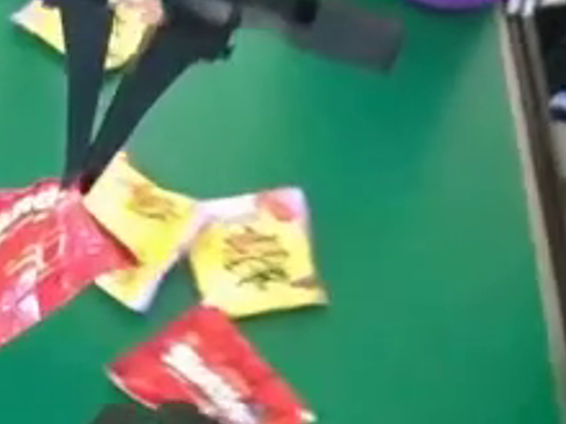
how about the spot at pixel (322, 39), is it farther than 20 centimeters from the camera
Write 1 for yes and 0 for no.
1
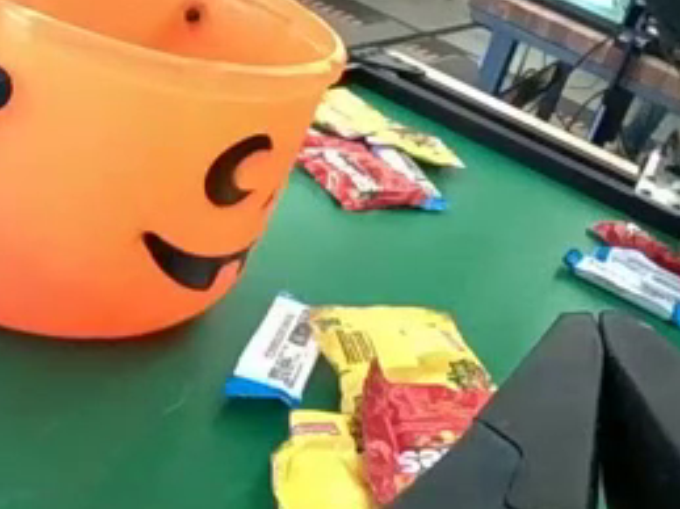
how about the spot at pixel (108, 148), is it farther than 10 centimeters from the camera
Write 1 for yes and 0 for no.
1
